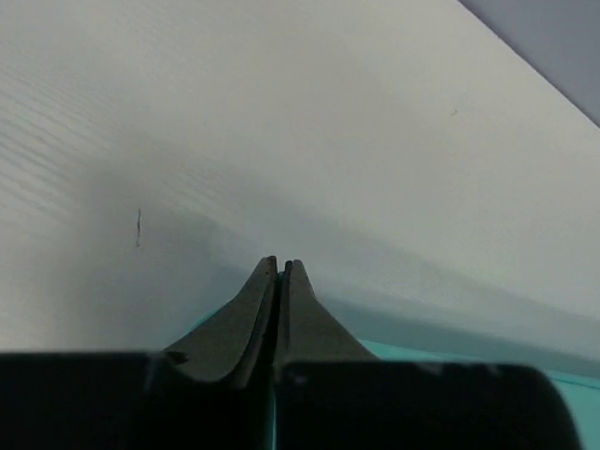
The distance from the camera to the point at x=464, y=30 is 0.261 m.
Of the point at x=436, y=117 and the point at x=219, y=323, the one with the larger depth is the point at x=436, y=117.
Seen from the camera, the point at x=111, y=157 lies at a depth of 0.201 m.
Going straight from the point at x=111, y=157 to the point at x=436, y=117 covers 0.168 m.
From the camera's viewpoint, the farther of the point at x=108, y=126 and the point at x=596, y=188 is the point at x=596, y=188.
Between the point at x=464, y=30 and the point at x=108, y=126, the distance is 0.195 m.
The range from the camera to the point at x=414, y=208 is 0.257 m.
